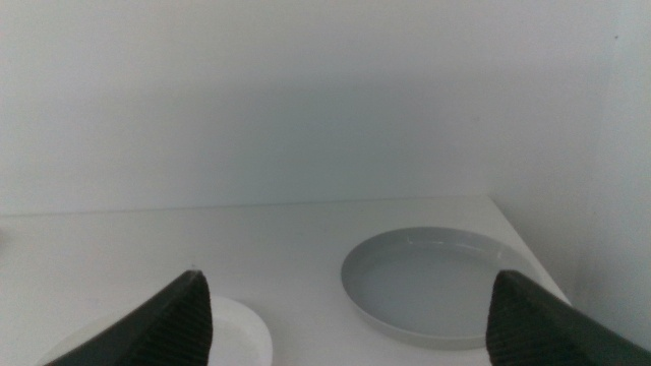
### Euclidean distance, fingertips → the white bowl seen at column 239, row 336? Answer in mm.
Roughly 306 mm.

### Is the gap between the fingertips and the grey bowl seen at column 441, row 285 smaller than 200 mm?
Nope.

